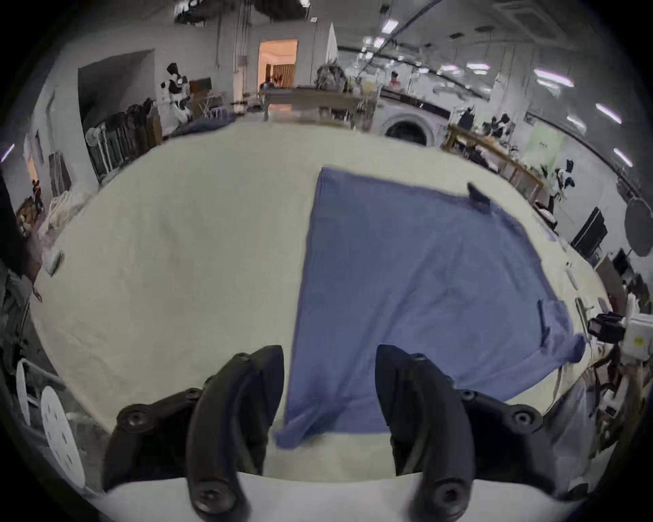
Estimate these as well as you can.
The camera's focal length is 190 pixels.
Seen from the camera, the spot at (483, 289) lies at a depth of 25.5 centimeters.
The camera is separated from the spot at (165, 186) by 32.2 centimeters.
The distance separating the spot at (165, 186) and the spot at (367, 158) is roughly 54.7 centimeters.
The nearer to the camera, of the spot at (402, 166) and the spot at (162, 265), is the spot at (162, 265).
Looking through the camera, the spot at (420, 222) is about 33.9 centimeters away.
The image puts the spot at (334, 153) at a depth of 51.4 centimeters.
